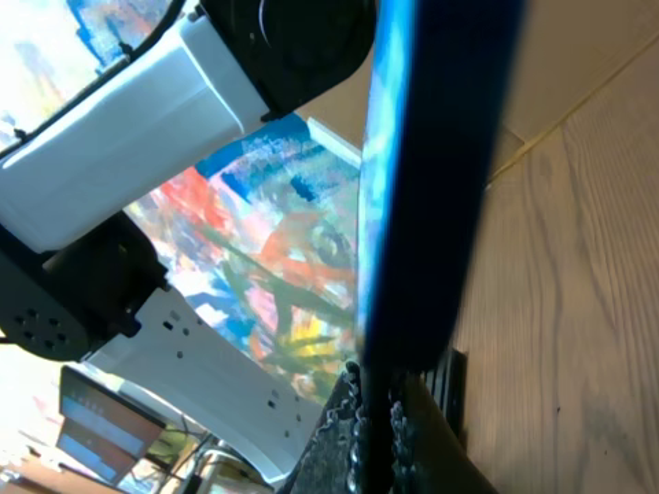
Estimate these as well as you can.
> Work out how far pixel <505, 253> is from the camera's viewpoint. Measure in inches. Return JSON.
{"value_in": 23.9}
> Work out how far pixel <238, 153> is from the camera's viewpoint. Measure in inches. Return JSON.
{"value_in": 36.1}
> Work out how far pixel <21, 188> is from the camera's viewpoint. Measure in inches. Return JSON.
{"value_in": 10.1}
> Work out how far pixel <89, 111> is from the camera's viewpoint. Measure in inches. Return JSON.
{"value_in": 9.0}
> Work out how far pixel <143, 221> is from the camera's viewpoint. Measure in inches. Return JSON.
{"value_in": 43.8}
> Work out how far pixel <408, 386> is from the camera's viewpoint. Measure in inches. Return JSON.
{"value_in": 3.2}
